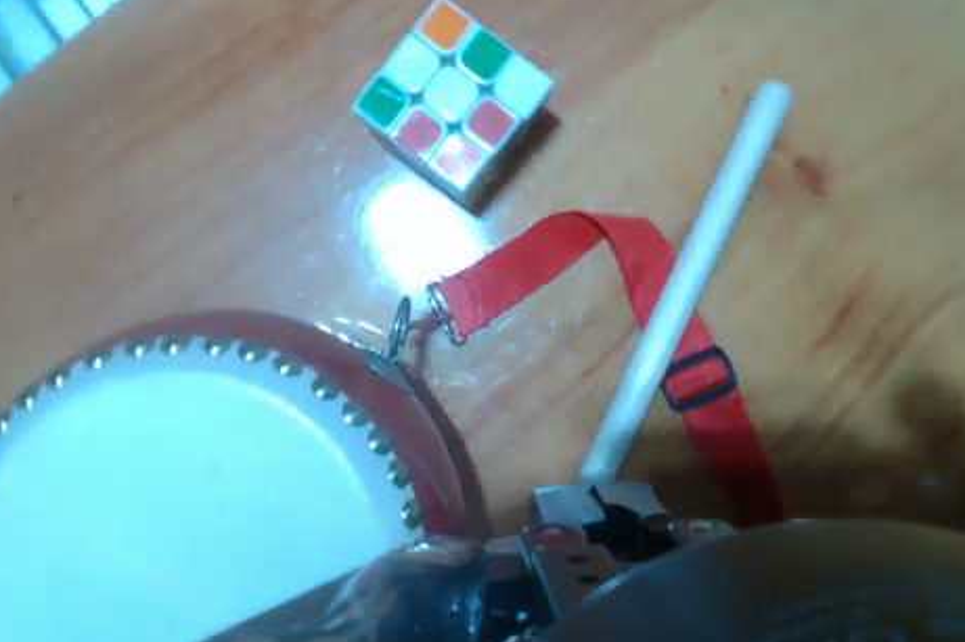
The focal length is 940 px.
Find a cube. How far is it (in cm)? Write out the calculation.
Location: (449, 105)
Opposite edges: (391, 53), (512, 146)
Apparent span = sqrt((512 - 391)^2 + (146 - 53)^2) = 153 px
Real span: about 5.8 cm
Distance = focal length * real span / apparent span = 940 * 5.8 / 153 = 35.6 cm
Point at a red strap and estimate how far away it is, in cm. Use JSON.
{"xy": [482, 291], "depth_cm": 40.6}
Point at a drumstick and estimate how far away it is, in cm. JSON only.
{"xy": [771, 105], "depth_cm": 38.9}
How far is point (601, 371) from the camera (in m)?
0.403
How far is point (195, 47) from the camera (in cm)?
42.3
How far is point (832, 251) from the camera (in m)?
0.397
